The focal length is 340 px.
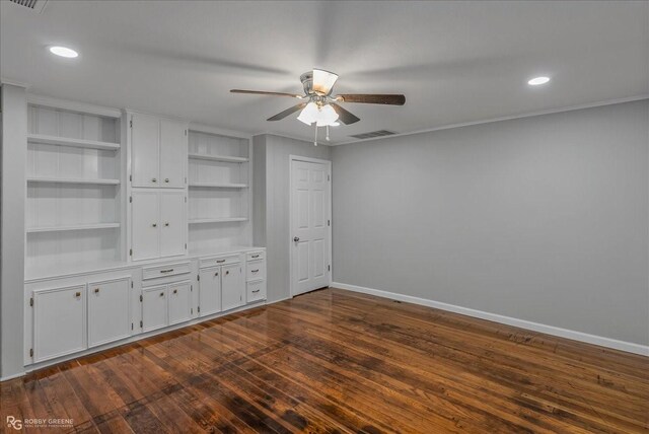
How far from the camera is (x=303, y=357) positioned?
3.29m

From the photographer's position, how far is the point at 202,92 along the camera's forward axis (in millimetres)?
3258

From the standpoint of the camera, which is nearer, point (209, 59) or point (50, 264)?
point (209, 59)

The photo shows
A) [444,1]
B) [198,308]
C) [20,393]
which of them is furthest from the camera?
[198,308]

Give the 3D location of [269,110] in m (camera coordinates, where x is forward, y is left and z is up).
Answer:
(3.87, 0.63, 1.21)

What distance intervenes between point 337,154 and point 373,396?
4261 mm

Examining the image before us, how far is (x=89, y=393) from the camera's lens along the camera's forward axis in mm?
2678

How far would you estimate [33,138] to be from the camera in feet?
10.7

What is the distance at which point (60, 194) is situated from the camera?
3.63 metres

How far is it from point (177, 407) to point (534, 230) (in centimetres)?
406

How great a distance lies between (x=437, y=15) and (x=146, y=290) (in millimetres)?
3789

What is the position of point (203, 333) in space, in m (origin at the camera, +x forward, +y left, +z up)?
(3.97, 1.41, -1.35)

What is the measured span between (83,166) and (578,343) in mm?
5740

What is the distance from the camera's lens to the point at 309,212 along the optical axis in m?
5.76

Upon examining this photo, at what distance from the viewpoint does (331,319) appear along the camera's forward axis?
14.4 ft

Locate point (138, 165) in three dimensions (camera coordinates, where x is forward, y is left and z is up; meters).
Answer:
(3.90, 2.13, 0.59)

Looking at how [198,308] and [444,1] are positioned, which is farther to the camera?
[198,308]

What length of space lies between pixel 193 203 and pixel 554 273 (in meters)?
4.63

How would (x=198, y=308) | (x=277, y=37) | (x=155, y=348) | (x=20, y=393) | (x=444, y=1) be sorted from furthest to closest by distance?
1. (x=198, y=308)
2. (x=155, y=348)
3. (x=20, y=393)
4. (x=277, y=37)
5. (x=444, y=1)

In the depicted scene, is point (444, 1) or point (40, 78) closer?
point (444, 1)

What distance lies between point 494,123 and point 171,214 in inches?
165

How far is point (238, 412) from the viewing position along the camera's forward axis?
7.98 ft

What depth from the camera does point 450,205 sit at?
4.73 meters
